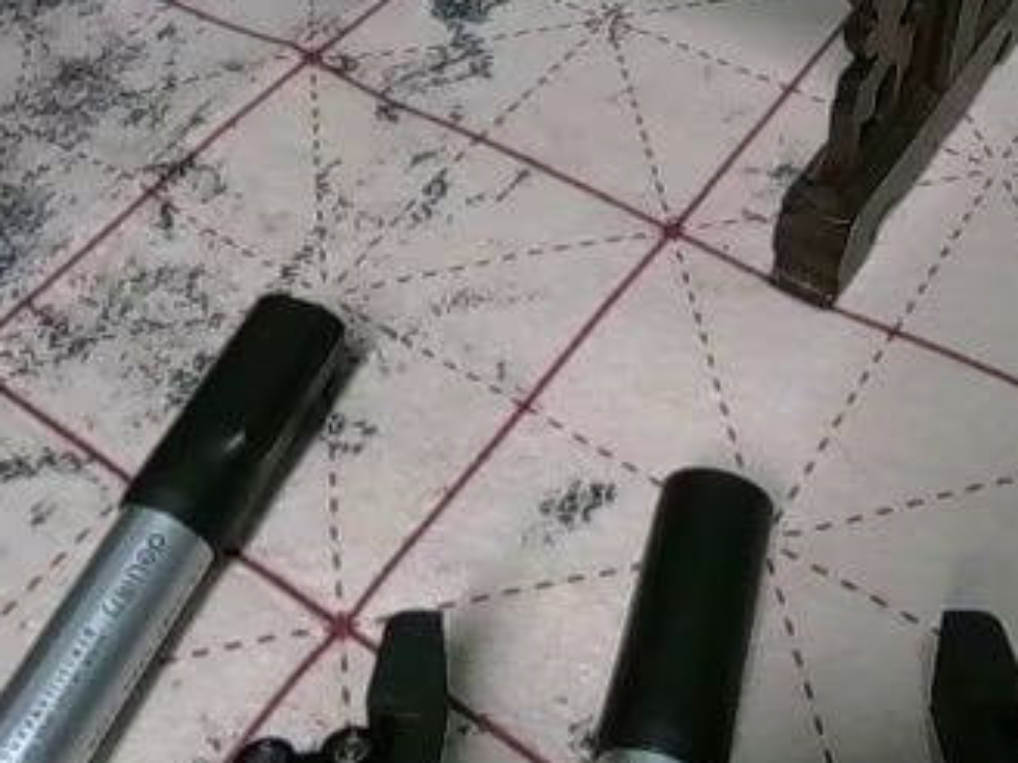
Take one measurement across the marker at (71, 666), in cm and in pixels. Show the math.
Real span ≈ 1.6 cm
Endpoints: (34, 642), (125, 701)
Apparent span = √((125 − 34)² + (701 − 642)²) = 108 px
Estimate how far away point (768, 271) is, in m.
0.240
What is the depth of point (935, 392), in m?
0.220
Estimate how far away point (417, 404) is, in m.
0.224
